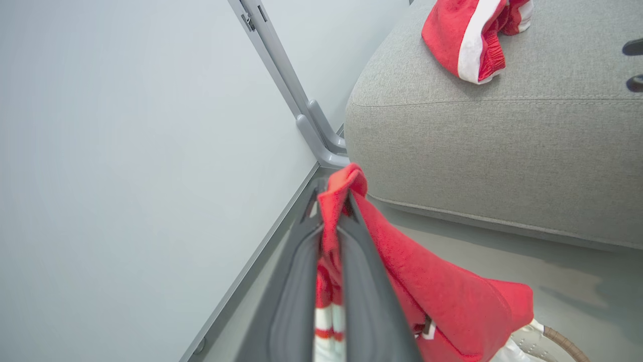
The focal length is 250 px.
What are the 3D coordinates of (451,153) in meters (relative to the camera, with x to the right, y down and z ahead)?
(0.184, -0.028, 0.345)

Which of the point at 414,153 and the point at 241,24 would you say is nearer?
the point at 414,153

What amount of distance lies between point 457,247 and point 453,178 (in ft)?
0.69

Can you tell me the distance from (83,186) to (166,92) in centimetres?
19.2

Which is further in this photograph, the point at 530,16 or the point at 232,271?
the point at 232,271

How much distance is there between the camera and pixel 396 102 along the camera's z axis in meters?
0.37

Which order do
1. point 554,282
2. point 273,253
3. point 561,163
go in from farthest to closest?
point 273,253 → point 554,282 → point 561,163

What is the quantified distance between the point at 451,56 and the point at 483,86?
56 millimetres

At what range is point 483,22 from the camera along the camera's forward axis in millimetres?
269

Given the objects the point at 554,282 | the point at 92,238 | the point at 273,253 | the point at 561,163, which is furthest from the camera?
the point at 273,253

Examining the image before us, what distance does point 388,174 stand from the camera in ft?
1.45

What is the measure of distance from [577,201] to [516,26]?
241 mm

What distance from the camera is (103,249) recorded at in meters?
0.37

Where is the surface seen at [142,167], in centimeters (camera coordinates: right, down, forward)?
(-29.7, -1.0, 40.0)

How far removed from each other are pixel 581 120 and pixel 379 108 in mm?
241

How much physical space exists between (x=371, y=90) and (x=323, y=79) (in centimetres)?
36.1

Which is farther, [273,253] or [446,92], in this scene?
[273,253]

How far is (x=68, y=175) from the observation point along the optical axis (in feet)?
1.07

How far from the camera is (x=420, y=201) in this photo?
0.45 meters

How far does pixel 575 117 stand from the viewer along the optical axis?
0.25m

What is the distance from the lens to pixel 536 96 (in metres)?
0.27

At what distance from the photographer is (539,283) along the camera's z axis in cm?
40.5

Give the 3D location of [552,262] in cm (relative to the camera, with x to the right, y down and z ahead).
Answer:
(41.1, 15.9, 41.7)
